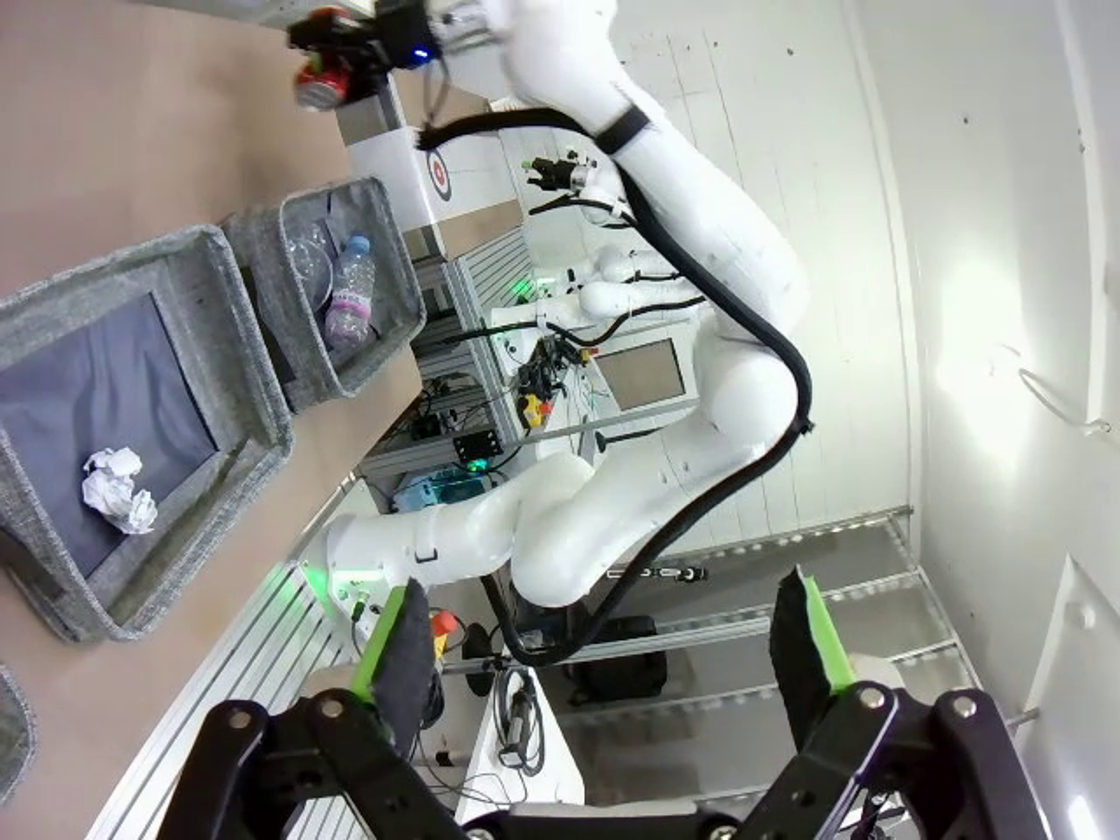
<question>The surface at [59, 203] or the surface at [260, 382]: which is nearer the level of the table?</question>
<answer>The surface at [59, 203].</answer>
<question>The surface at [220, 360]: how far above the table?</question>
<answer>Approx. 28 millimeters.</answer>
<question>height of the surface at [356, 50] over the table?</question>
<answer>Approx. 180 millimeters.</answer>
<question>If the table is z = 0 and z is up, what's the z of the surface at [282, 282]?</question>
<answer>Approx. 68 millimeters.</answer>
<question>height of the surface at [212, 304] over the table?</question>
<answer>Approx. 41 millimeters.</answer>
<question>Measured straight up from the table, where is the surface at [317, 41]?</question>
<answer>Approx. 155 millimeters.</answer>
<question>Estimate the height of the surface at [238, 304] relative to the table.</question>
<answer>Approx. 71 millimeters.</answer>
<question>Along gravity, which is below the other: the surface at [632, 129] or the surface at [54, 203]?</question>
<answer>The surface at [54, 203].</answer>
